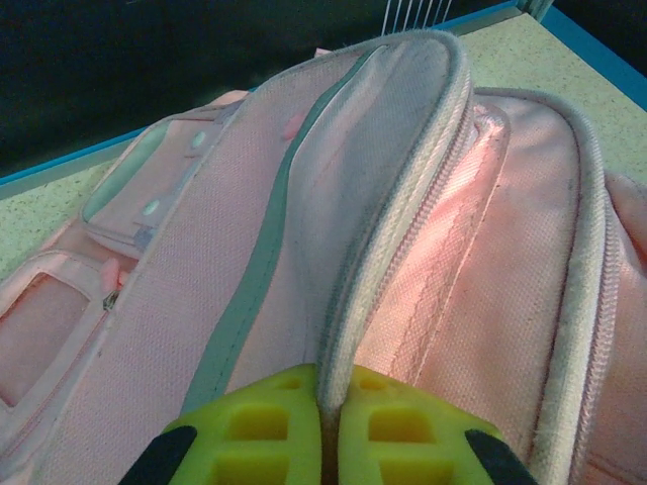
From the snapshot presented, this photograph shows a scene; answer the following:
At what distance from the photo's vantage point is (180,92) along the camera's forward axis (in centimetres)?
42.9

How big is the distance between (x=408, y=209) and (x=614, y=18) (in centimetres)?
66.1

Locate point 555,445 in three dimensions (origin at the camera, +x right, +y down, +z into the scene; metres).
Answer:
(0.048, 0.042, 0.081)

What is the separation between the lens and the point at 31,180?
0.381m

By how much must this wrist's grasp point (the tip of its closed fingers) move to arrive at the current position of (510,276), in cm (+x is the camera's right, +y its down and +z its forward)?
(4.9, -2.5, 1.2)

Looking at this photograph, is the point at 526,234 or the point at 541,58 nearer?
the point at 526,234

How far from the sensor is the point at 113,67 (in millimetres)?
369

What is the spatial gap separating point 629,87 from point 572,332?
59.8 cm

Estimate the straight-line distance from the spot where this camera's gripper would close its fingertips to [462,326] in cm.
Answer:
3.8

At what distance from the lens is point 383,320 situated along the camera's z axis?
0.300 ft

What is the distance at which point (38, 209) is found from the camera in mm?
363

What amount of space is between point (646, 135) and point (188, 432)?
0.605 metres

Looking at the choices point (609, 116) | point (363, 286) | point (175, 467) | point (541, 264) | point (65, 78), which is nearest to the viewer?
point (175, 467)

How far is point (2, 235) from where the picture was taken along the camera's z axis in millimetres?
348

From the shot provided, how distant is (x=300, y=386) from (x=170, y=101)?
0.429 metres

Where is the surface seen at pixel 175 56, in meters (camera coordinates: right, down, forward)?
(-0.149, -0.187, 0.393)

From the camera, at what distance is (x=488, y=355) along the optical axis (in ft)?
0.320

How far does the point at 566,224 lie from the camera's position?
4.17 inches

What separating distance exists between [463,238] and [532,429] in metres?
0.049

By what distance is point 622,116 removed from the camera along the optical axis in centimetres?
48.6

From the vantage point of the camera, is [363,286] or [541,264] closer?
[363,286]

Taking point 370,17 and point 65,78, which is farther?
point 370,17

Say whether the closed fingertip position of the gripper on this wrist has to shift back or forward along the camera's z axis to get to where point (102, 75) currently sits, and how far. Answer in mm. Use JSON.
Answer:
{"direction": "forward", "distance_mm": 276}

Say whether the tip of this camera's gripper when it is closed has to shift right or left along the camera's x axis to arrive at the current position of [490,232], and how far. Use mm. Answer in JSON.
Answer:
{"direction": "right", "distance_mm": 47}

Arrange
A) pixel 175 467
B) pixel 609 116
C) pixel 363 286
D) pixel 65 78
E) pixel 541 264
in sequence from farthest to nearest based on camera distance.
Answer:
pixel 609 116 → pixel 65 78 → pixel 541 264 → pixel 363 286 → pixel 175 467

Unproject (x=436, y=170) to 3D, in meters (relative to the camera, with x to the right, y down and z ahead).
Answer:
(0.027, -0.017, 0.094)

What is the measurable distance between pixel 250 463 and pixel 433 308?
60mm
